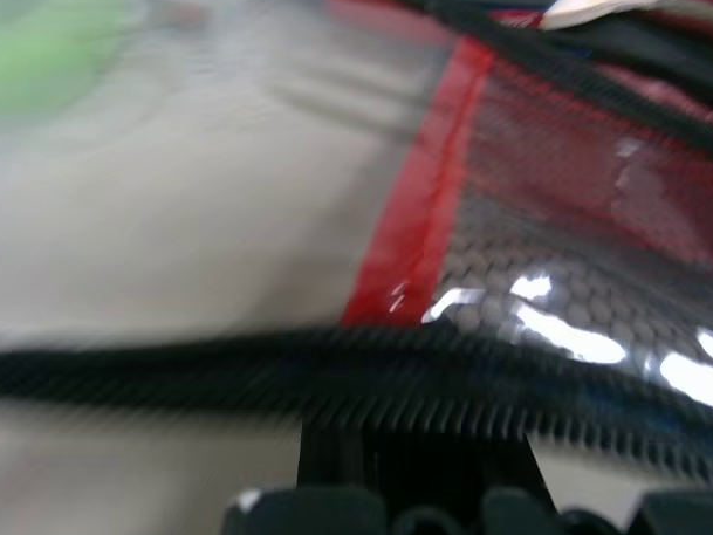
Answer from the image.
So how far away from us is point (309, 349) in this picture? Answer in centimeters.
about 9.2 cm

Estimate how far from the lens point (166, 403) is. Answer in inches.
about 4.0 in

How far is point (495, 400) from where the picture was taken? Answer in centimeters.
about 8.3 cm

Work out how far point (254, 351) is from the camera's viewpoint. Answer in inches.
about 3.7 in

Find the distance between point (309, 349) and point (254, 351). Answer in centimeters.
about 1.2 cm

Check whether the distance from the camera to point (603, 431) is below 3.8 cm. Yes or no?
no

